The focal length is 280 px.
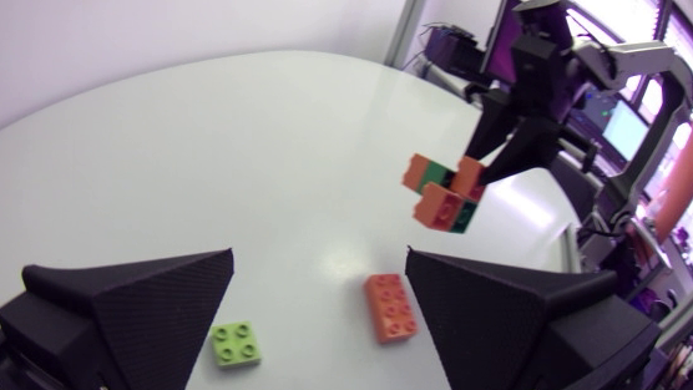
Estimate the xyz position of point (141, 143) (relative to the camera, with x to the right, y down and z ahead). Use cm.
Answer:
(-27.3, -6.7, 30.3)

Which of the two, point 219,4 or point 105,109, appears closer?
point 105,109

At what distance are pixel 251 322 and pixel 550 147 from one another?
292mm

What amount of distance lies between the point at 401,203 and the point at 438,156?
0.632 feet

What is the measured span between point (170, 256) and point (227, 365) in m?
0.117

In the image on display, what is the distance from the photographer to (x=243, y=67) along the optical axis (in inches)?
22.86

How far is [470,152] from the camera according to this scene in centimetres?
23.9

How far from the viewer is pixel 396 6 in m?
1.151

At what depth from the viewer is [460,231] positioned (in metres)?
0.237

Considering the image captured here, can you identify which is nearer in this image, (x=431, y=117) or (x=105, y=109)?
(x=105, y=109)

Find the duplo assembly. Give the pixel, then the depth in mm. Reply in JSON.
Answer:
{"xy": [443, 193], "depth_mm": 215}

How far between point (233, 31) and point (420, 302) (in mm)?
749

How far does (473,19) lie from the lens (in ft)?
5.492

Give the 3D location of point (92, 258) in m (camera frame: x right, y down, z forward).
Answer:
(-0.230, 0.063, 0.177)

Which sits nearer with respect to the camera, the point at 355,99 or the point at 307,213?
the point at 307,213

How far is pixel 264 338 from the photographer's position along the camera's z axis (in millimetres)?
197

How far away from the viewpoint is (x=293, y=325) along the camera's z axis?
21.3cm

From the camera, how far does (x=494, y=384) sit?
2.04 inches
